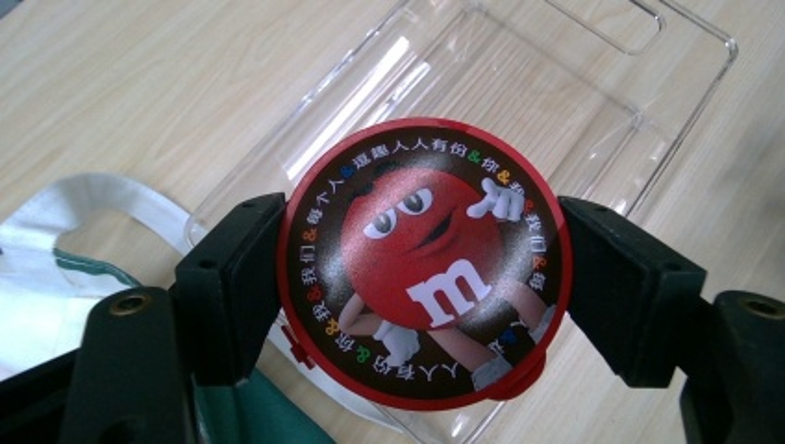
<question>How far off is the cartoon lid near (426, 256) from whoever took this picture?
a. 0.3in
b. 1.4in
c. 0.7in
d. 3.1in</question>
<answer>d.</answer>
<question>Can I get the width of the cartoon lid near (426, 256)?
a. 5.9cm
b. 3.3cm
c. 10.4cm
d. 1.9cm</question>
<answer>a.</answer>
